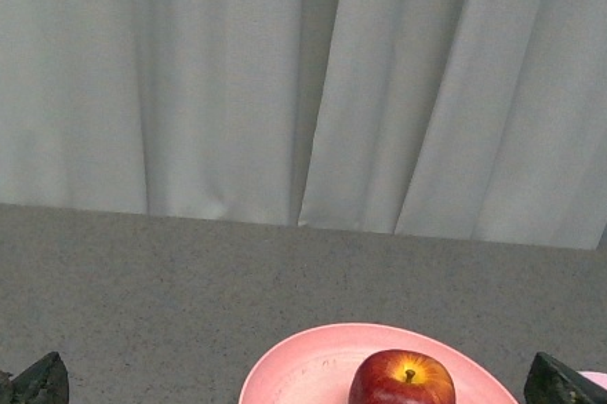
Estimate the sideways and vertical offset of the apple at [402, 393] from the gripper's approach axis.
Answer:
Right 10.2 cm, down 19.8 cm.
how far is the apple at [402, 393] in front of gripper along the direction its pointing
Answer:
Approx. 20.9 cm.
